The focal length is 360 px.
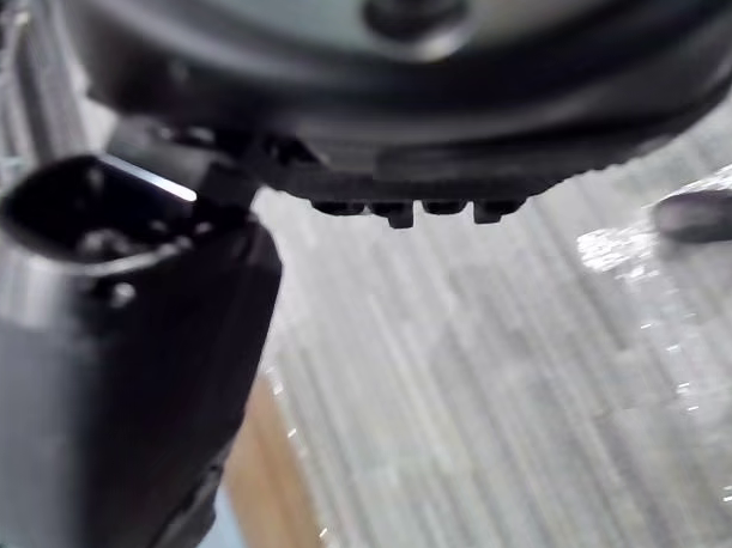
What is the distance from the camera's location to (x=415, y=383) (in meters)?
0.836

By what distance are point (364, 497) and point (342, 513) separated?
0.131 m

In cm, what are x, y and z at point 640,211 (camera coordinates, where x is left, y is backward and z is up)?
(-40.9, -52.2, 9.3)

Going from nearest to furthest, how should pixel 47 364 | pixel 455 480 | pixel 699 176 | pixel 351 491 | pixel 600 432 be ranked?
pixel 47 364 < pixel 699 176 < pixel 600 432 < pixel 455 480 < pixel 351 491

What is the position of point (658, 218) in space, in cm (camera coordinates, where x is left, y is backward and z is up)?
(-42.4, -50.7, 8.0)

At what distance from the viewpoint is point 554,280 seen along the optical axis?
1.991 feet

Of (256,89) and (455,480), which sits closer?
(256,89)

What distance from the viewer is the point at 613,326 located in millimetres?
559

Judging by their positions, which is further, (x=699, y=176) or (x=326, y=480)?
(x=326, y=480)

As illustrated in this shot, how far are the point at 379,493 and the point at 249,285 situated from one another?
1.063m

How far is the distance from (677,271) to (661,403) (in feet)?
0.677

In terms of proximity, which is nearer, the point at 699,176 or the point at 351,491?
the point at 699,176

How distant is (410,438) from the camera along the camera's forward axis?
0.863 metres

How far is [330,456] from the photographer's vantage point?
105.8 cm

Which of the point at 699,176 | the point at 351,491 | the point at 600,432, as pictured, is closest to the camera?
the point at 699,176

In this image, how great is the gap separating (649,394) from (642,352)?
67 millimetres

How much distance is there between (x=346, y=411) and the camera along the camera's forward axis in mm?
990

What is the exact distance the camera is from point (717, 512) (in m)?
0.494

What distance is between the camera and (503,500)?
0.722 m

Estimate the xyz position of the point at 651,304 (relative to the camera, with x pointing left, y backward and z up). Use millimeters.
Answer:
(-429, -524, -47)

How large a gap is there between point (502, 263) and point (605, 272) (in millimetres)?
164

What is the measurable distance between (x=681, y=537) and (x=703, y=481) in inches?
4.30

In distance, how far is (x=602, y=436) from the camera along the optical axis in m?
0.588
